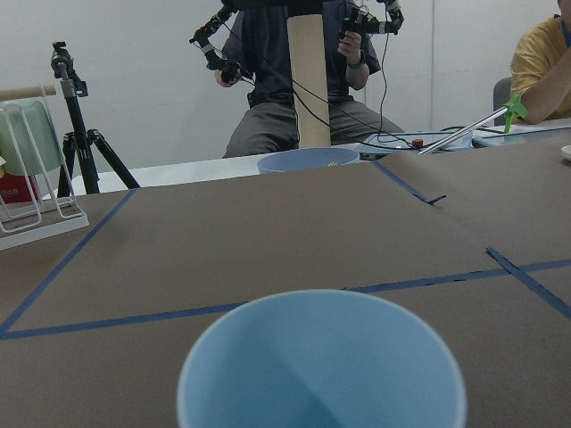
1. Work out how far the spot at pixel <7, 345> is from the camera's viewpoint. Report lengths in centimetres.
30.2 cm.
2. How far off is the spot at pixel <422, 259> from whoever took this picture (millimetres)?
359 mm.
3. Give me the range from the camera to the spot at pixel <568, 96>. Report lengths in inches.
57.7 in.
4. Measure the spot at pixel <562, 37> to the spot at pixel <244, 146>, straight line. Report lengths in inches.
45.5 in.
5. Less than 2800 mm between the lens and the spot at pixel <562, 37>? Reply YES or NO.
YES.
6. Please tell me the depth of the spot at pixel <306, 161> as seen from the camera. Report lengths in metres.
0.876 m.
